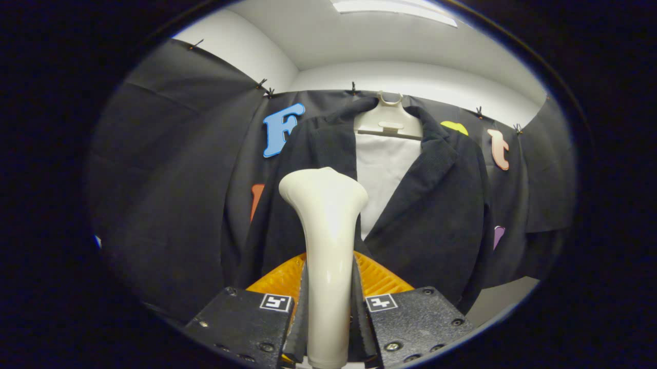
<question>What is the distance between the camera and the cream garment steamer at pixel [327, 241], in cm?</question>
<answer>About 11.3 cm.</answer>
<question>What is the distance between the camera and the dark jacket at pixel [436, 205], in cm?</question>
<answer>About 18.5 cm.</answer>
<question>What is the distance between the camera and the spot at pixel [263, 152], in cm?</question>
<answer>About 77.5 cm.</answer>
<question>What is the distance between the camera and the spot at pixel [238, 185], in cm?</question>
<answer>About 67.6 cm.</answer>
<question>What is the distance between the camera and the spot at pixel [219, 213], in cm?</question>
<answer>About 59.7 cm.</answer>
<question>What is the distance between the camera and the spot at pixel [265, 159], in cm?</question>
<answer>About 75.4 cm.</answer>
